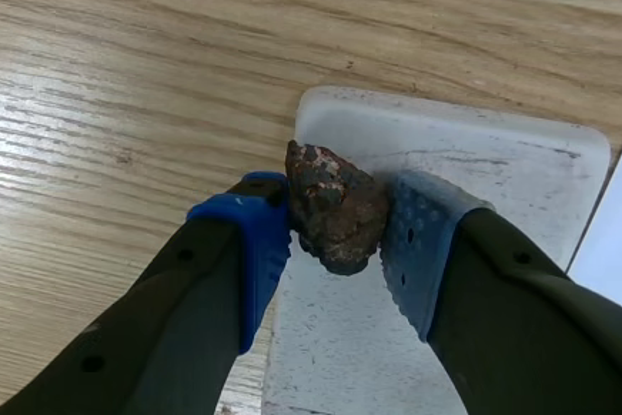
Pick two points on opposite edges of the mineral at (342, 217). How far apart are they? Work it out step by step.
Actual size: about 2.5 cm
Edges: (288, 187), (380, 239)
Size in the image = sqrt((380 - 288)^2 + (239 - 187)^2) = 106 px
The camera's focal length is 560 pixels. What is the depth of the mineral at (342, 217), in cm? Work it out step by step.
Distance from the camera = focal length * actual size / size in the image = 560 * 2.5 / 106 = 13.2 cm
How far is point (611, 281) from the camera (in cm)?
13.1
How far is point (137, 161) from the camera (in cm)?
13.8
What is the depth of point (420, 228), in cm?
11.7
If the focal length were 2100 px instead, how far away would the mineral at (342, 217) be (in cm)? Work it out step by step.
Distance from the camera = focal length * actual size / size in the image = 2100 * 2.5 / 106 = 49.5 cm
